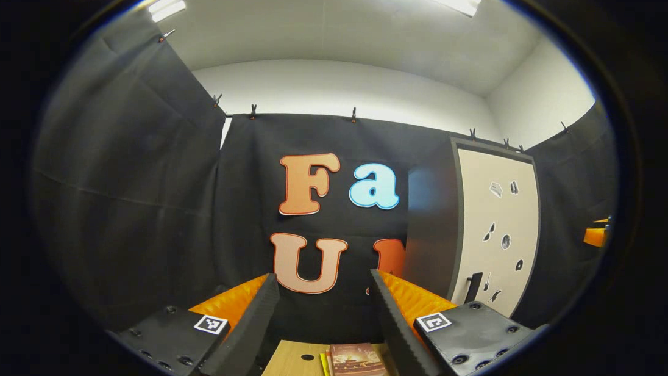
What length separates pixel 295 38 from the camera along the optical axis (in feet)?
4.56

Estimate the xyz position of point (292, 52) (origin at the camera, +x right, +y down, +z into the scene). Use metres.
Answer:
(-0.423, -1.694, 1.619)

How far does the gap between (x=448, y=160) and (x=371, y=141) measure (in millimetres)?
628

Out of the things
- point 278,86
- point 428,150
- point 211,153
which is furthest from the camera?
point 278,86

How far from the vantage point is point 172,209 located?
541 millimetres

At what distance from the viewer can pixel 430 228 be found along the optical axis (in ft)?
1.68

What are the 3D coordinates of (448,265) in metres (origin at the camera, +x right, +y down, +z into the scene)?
(0.265, 0.201, 0.358)

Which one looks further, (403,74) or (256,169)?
(403,74)

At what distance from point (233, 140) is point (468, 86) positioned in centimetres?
265.5

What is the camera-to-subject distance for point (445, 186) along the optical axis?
0.43m

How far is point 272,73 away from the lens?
61.96 inches

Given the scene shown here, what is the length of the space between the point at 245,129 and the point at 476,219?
1125 mm

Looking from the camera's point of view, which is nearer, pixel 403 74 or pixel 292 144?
pixel 292 144

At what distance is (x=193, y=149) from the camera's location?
0.68m

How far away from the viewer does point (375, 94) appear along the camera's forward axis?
1556 mm

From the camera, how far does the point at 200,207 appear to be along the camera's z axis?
28.88 inches

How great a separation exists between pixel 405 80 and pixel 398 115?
56.0cm

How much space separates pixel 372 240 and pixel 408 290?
781mm

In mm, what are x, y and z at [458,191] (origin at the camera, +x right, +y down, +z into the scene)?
(272, 12, 363)

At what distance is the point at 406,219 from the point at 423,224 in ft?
1.02

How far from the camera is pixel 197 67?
5.287ft

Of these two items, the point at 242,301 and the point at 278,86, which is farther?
the point at 278,86

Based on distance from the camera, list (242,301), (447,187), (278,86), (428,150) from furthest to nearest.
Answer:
(278,86), (428,150), (447,187), (242,301)
